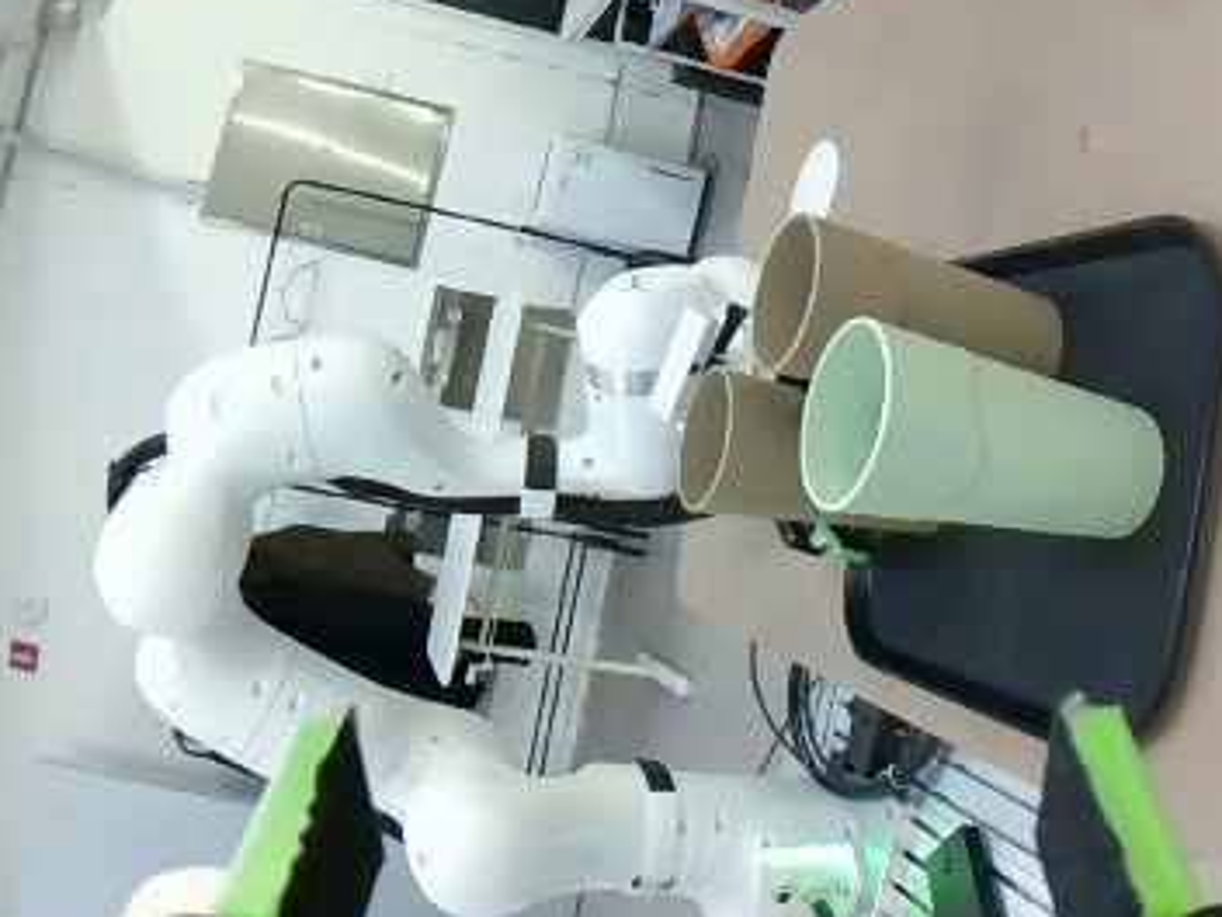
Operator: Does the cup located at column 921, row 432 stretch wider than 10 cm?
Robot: No.
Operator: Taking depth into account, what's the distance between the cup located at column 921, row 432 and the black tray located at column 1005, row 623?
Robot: 21.1 cm.
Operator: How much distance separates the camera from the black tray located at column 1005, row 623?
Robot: 66.6 cm.
